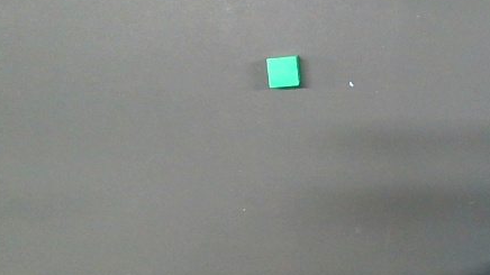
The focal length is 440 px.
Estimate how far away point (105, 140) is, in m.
0.582
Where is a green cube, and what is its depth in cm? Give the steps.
Position in the image: (283, 69)
Edges: (268, 72), (299, 70)
Span in pixels = sqrt((299 - 268)**2 + (72 - 70)**2) = 31 px
Actual span ~ 3.9 cm
Distance = focal length * actual span / span in pixels = 440 * 3.9 / 31 = 55.4 cm
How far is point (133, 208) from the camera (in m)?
0.603
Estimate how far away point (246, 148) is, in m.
0.578
